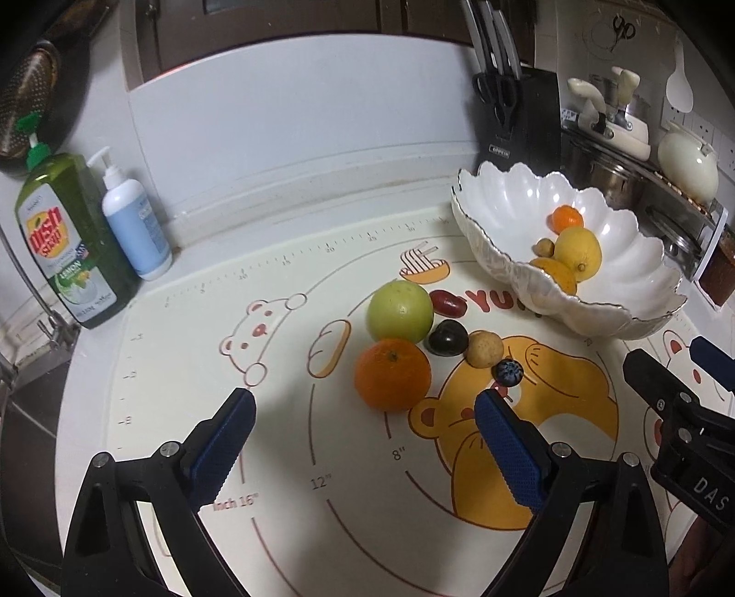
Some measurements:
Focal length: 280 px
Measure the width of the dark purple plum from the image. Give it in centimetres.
2.9 cm

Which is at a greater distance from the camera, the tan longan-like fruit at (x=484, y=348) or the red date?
the red date

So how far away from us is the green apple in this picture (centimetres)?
18.4 cm

